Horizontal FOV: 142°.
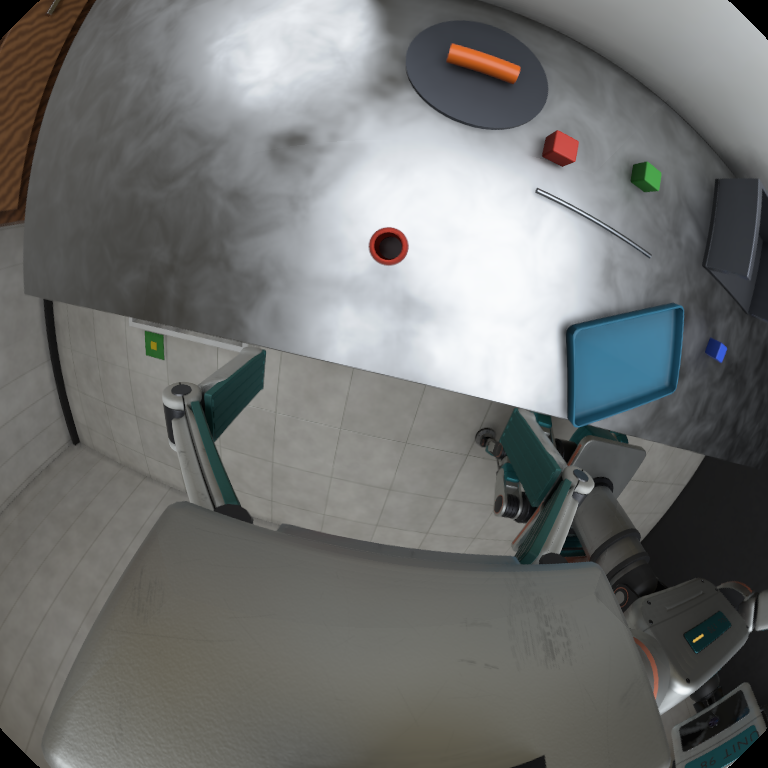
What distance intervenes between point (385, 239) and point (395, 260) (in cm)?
10.4

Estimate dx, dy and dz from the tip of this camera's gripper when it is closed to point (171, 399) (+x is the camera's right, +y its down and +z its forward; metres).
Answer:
(-0.083, -0.002, -0.074)

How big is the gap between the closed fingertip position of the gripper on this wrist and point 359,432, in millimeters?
1203

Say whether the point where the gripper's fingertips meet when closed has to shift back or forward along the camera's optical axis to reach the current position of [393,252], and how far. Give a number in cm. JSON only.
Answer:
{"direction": "forward", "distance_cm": 8.6}

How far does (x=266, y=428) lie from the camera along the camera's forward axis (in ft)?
4.48

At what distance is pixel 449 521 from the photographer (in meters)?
1.59

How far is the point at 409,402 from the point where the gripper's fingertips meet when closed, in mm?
1116

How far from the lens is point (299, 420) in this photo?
1338 mm

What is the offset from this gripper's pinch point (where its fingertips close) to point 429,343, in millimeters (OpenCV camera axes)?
(41, -47, 124)

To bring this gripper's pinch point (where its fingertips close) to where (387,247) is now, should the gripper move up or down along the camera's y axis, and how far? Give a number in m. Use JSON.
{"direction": "up", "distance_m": 0.128}

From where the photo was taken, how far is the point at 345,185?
23.6 cm

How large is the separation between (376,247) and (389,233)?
0.02 meters

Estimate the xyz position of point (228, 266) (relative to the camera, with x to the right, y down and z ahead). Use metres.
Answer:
(-0.155, -0.117, 0.267)

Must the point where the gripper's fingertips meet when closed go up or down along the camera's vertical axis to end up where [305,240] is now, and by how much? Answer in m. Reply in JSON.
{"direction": "up", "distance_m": 0.139}

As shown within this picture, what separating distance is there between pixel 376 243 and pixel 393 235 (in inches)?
0.95

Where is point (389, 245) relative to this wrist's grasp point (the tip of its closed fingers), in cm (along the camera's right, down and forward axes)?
(0.2, -13.0, 8.4)

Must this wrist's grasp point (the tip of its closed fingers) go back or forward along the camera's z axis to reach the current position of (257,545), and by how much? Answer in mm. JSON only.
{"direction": "back", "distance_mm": 128}

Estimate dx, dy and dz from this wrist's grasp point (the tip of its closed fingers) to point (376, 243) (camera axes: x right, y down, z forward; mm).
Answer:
(-9, -111, 40)

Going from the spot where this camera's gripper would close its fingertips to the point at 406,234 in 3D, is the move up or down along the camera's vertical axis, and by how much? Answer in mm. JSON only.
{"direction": "up", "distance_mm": 140}

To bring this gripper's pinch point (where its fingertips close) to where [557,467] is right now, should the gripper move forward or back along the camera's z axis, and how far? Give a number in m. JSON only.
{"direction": "back", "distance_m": 0.051}
